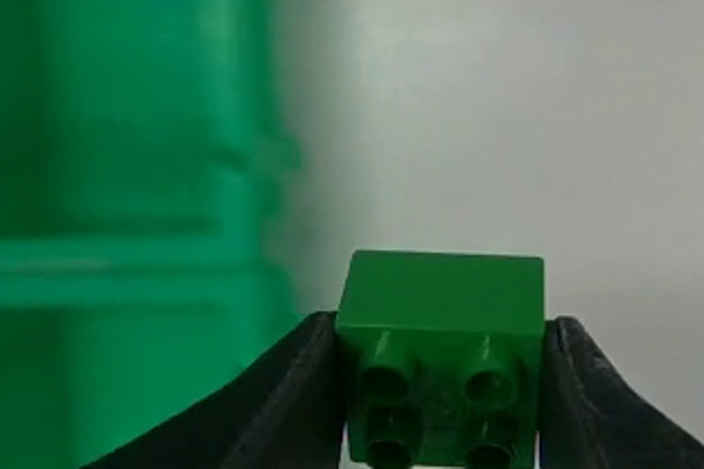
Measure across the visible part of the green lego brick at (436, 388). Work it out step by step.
True size ≈ 3.4 cm
Opposite edges: (433, 465), (443, 256)
Size in the image = √((443 - 433)² + (465 - 256)²) = 209 px
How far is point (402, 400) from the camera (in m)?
0.133
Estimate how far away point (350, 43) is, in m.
0.359
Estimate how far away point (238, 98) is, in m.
0.283
